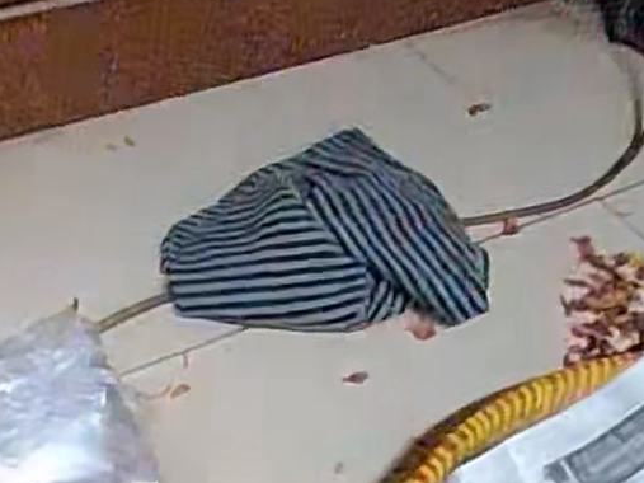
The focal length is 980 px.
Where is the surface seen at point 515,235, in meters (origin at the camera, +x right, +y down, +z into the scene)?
(0.159, -0.005, 0.805)

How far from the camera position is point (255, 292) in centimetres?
73.0

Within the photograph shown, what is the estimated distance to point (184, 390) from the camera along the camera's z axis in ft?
2.22

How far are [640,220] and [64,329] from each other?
1.801 ft

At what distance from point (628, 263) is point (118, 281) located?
0.45 meters

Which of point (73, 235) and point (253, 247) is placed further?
point (73, 235)

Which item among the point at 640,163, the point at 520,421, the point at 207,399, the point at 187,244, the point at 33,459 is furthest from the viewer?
the point at 640,163

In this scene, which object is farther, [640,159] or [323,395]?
[640,159]

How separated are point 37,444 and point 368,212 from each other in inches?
12.58

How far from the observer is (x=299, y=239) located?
73.0 cm

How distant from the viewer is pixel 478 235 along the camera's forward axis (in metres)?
0.81

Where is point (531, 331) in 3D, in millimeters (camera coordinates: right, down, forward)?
(156, 67, 728)

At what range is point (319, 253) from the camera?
0.73 m

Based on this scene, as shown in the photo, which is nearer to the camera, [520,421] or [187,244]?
[520,421]

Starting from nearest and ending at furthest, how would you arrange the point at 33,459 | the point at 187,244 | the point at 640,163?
the point at 33,459
the point at 187,244
the point at 640,163

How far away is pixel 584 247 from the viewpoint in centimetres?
80.6

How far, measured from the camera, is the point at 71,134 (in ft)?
2.86

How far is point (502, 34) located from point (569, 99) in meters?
0.09

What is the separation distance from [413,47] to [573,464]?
1.382 ft

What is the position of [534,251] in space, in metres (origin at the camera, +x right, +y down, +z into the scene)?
(0.172, 0.008, 0.793)

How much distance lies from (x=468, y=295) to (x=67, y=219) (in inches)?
14.82

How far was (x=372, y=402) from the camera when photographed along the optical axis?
0.68 metres

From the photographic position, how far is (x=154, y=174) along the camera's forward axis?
88.4 centimetres
